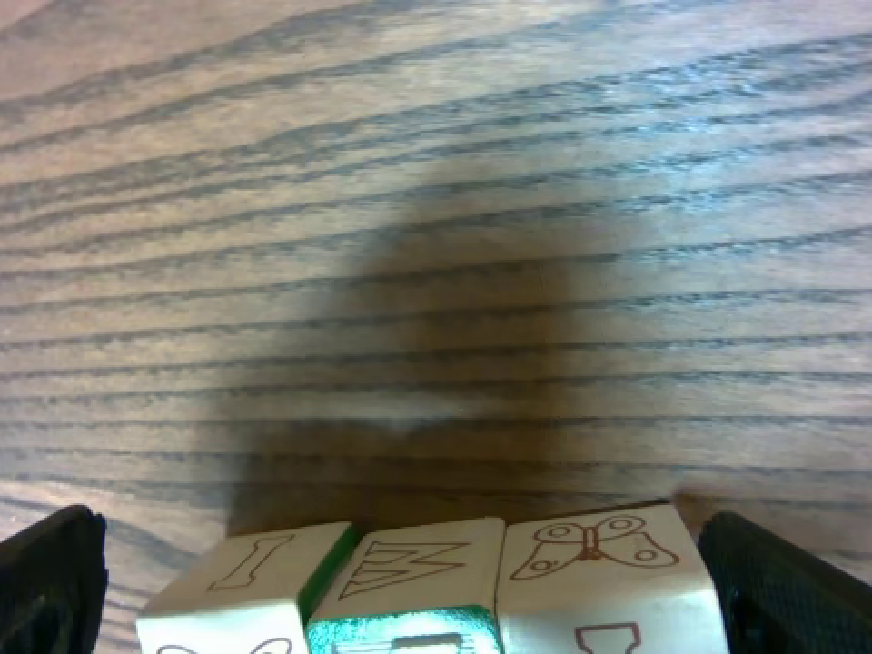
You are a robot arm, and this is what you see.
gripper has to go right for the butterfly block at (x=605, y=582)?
yes
